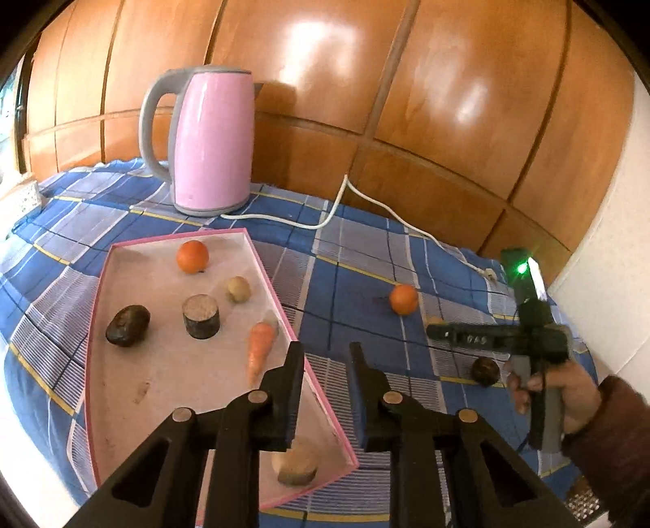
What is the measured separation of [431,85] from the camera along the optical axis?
13.53 inches

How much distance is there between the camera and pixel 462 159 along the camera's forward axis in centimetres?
43.2

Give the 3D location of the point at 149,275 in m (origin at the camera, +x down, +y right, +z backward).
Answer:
(-0.009, -0.207, -0.245)

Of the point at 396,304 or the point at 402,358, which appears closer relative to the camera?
the point at 402,358

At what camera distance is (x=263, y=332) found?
0.706 feet

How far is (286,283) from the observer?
301 mm

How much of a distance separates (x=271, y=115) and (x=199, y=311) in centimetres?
43.5

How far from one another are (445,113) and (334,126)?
0.769 ft

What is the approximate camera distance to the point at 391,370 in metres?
0.250

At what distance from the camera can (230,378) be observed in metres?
0.192

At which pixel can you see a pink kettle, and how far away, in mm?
[211, 137], 289 mm

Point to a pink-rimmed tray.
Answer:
[162, 365]

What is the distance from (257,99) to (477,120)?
0.466 m

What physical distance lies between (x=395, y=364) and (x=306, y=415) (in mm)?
119

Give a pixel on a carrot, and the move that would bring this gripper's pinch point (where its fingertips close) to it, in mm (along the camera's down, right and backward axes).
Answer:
[260,345], offset (20, -55, -78)

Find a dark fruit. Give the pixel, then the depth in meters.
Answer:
(128, 325), 0.166 meters

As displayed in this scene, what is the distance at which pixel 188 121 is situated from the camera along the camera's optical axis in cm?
26.2

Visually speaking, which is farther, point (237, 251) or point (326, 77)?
point (326, 77)

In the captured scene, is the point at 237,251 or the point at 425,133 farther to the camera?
the point at 425,133

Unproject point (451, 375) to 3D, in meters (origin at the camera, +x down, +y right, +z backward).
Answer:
(0.114, 0.157, -0.262)

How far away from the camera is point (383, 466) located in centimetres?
16.5
